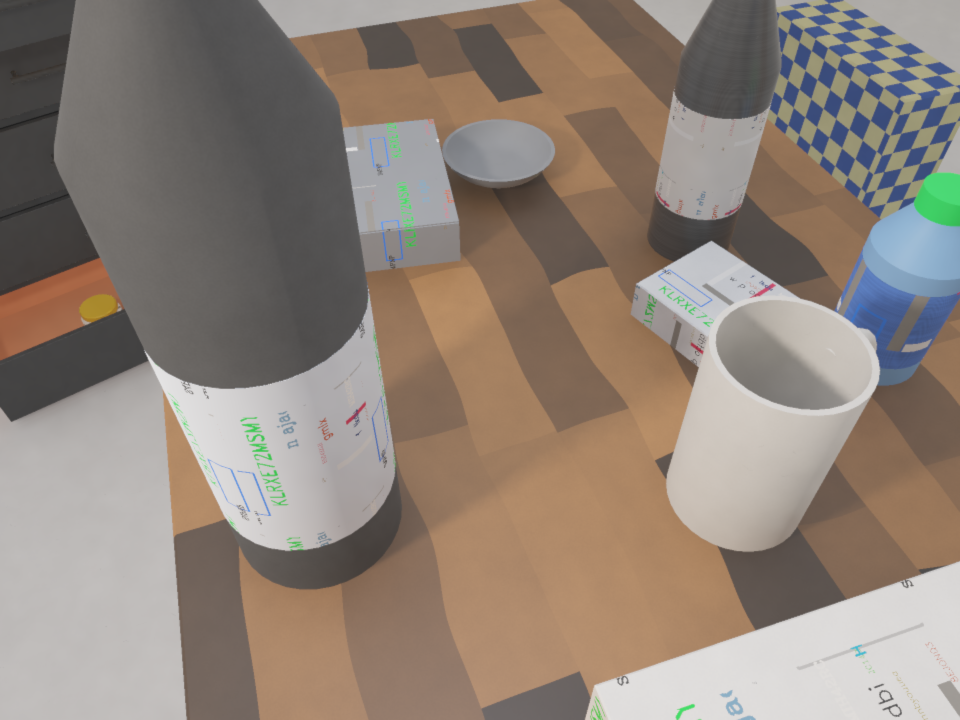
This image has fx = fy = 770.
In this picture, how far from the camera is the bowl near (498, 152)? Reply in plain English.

0.644 meters or so.

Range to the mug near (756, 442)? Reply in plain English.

0.335 meters, roughly.

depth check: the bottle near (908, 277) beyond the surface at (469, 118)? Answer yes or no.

no

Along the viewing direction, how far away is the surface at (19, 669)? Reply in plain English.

Estimated at 1.162 meters.

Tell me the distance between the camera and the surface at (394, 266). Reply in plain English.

It's roughly 0.549 meters from the lens.

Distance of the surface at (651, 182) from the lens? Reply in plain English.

That's 0.619 meters.

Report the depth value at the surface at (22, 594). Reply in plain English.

Somewhere near 1.244 meters.

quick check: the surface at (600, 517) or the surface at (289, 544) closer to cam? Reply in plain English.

The surface at (289, 544) is nearer.

